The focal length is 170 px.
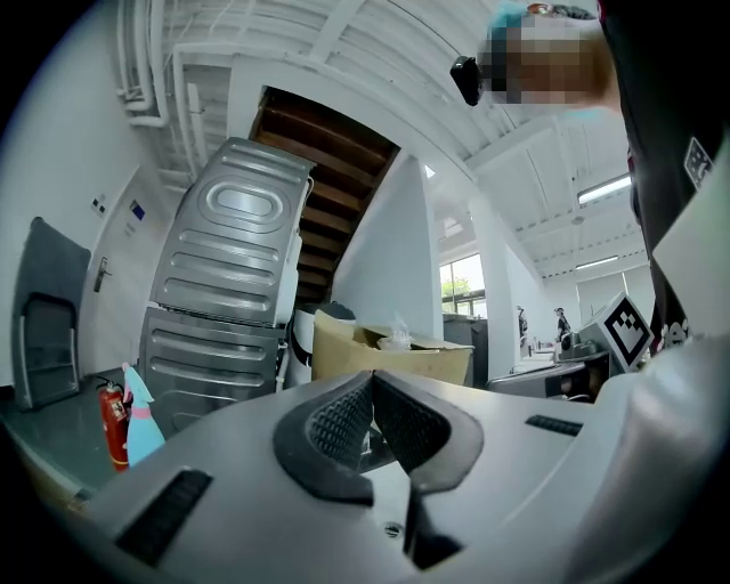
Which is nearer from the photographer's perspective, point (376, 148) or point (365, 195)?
point (376, 148)

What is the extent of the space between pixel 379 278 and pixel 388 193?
90.6 centimetres

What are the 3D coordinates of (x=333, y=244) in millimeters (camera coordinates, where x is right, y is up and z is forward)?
(-391, 517, 1939)

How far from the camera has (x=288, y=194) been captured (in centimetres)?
66.8

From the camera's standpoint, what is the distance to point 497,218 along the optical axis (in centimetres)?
157.3

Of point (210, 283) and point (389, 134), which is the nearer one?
point (210, 283)

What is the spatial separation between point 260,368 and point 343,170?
1.622 m

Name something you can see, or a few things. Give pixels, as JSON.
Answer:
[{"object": "spray bottle", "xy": [143, 426]}]

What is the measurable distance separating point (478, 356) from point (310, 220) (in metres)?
2.092

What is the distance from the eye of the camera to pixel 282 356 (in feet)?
2.016

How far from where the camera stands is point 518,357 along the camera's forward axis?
1.184m

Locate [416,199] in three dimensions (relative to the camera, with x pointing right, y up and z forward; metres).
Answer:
(0.392, 0.715, 1.246)

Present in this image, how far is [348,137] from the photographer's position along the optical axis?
46.74 inches

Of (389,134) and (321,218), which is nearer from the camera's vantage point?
(389,134)

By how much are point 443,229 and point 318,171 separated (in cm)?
226.2

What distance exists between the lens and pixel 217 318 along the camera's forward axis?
466 millimetres

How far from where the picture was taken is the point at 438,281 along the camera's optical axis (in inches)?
41.21

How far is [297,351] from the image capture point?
3.873ft
